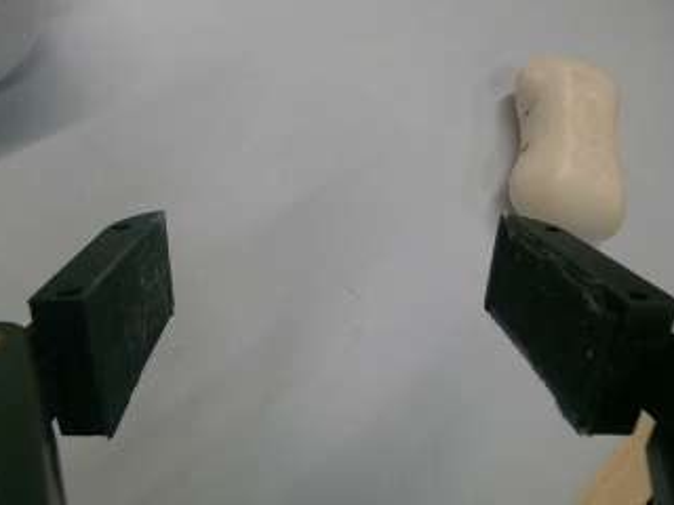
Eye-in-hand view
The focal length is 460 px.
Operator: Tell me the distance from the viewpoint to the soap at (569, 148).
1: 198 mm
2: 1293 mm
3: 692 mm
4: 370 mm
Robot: 1
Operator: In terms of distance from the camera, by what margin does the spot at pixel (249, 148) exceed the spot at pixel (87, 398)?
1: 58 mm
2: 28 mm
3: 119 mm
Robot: 3
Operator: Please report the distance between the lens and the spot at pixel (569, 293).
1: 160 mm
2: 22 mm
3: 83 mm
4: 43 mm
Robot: 3
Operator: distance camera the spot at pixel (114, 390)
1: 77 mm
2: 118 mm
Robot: 1
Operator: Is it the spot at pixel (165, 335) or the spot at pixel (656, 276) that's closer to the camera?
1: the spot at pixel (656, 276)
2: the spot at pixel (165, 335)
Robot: 2
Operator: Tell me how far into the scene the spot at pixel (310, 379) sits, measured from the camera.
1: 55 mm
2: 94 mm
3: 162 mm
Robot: 3
